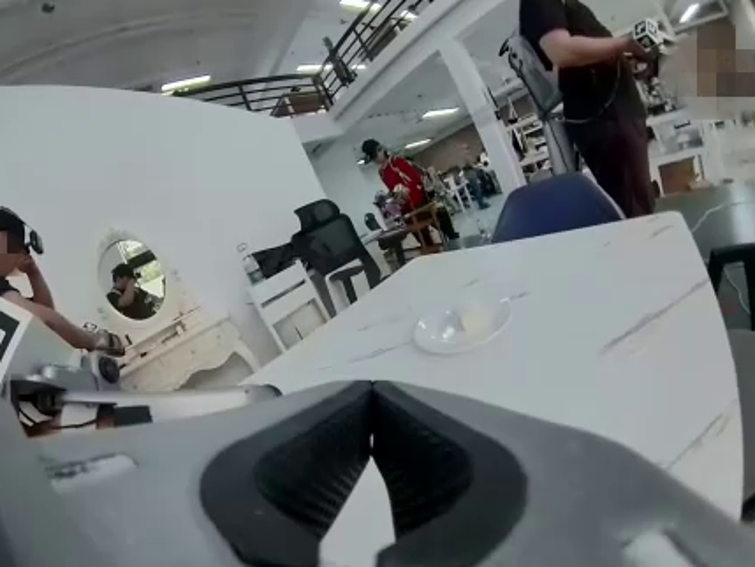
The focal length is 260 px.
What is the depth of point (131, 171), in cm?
147.3
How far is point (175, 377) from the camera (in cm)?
118.0
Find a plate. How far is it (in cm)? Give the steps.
Pixel: (460, 319)
Edge pixels: (415, 345), (510, 306)
Size in pixels = √((510 - 415)² + (345 - 306)²) = 103 px
Physical size ≈ 15.2 cm
Depth = focal length · physical size / size in pixels = 260 · 15.2 / 103 = 38.4 cm
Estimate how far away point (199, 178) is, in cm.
176.9
